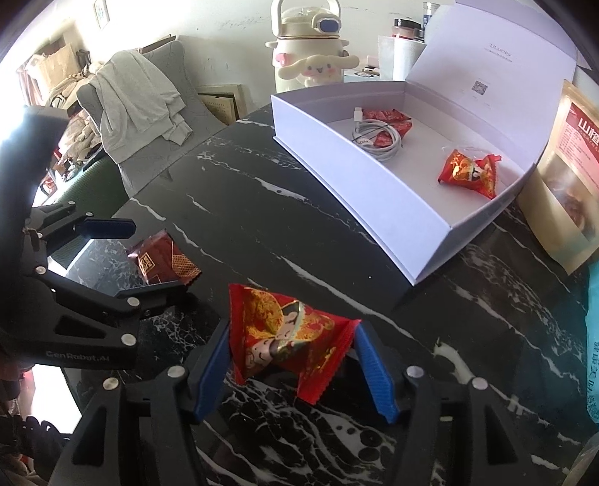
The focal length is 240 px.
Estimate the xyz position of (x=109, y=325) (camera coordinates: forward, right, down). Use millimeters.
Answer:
(82, -91, 37)

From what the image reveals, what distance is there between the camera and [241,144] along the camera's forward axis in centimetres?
25.6

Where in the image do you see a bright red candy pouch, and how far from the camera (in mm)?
[288, 342], 101 mm

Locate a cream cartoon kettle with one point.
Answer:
[308,52]

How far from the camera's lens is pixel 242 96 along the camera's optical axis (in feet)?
2.45

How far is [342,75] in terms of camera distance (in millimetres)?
235

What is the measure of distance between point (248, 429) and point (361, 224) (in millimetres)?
156

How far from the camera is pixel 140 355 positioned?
121 mm

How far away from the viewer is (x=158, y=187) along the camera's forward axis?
0.23 meters

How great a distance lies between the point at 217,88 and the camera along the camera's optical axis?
2.496 ft

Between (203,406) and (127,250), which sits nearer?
(203,406)

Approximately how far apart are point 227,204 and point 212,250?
0.05m

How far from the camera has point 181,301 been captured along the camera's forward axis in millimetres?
142

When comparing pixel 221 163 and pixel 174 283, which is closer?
pixel 174 283

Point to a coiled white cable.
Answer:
[377, 141]

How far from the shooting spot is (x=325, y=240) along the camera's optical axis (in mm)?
168

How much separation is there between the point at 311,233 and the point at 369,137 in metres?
0.14

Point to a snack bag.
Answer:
[574,164]

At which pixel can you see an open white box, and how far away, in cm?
(393, 211), 13.5 cm

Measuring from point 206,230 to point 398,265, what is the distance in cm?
14.6

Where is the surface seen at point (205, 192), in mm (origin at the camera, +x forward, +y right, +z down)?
(208, -88, -48)

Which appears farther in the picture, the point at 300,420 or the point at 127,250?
the point at 127,250
